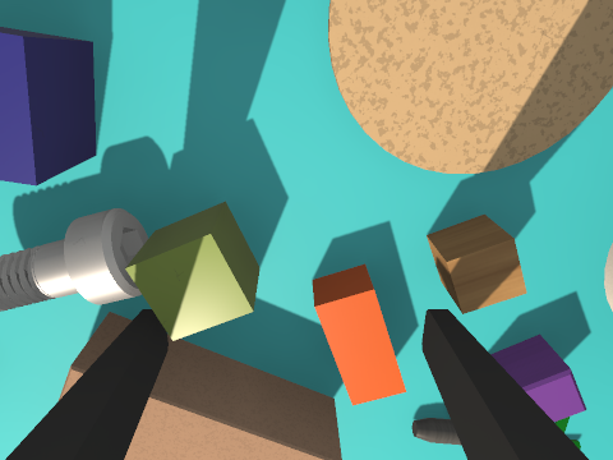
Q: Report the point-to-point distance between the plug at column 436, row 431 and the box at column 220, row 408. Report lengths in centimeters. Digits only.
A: 9.8
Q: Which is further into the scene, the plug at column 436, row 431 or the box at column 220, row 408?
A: plug
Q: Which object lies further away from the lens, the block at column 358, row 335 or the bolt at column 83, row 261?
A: block
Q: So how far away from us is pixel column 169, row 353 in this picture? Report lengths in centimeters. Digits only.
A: 16.1
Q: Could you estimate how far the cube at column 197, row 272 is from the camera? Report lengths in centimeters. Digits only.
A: 12.6
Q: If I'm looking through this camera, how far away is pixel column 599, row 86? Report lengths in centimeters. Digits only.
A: 13.4
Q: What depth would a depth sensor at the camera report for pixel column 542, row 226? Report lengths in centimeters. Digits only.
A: 15.7
